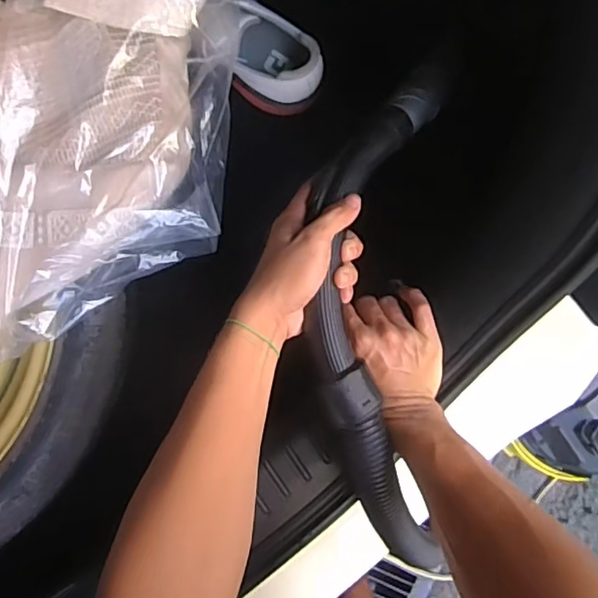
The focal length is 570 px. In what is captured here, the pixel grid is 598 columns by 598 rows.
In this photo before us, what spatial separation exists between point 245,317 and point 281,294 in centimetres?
3.2

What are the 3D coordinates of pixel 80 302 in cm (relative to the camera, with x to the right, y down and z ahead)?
(-20.8, 0.3, 53.8)

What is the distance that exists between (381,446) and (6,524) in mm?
381

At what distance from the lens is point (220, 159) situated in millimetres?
559

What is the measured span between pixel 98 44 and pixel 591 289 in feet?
1.595

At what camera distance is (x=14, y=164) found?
0.509m

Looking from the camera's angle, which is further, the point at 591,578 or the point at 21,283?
the point at 21,283

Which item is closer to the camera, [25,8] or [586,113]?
[586,113]

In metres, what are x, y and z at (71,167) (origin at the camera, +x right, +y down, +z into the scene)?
(-0.207, -0.120, 0.514)

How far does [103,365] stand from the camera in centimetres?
57.6

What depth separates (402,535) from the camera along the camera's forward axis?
53.6 cm

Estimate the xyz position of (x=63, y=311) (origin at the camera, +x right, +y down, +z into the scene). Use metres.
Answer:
(-0.221, 0.012, 0.533)

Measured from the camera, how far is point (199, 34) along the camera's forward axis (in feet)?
1.871

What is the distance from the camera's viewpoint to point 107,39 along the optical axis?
525 millimetres

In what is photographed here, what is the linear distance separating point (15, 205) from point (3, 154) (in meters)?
0.045

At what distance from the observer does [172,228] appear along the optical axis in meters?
0.522

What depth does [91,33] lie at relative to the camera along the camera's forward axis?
0.525m

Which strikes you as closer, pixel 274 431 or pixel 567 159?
pixel 567 159

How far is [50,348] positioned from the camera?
0.558 m

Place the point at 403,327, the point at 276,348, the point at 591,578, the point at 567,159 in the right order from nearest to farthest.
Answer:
the point at 591,578 < the point at 567,159 < the point at 276,348 < the point at 403,327

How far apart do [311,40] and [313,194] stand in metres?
0.216

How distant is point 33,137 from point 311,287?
0.967 feet

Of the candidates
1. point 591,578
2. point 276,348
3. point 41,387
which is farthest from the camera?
point 41,387
